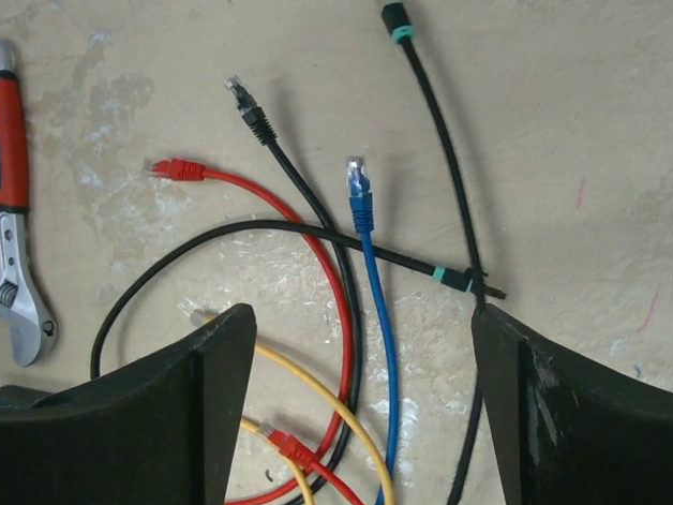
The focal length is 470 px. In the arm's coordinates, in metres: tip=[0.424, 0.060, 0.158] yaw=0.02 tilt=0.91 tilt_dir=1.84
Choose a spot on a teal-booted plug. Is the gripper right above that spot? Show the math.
Teal-booted plug: at (402, 20)
Spot straight below the gripper: (434, 319)
Offset right in the image ≈ -0.011 m
Offset up in the image ≈ 0.169 m
Image right, in the arm's axes = (cos(yaw), sin(yaw)) = (cos(0.02), sin(0.02)) = (1.000, 0.020)
Image up, in the arm's axes = (-sin(yaw), cos(yaw)) = (-0.020, 1.000)
Move = offset right · image right + offset up · image up = -0.011 · (1.000, 0.020) + 0.169 · (-0.020, 1.000) = (-0.014, 0.169) m
New position = tip + move = (0.424, 0.060) + (-0.014, 0.169) = (0.410, 0.229) m
Length of the move = √((-0.014)² + 0.169²) = 0.170 m
Lined up (within 0.02 m)? 0.170 ≥ 0.02, so no
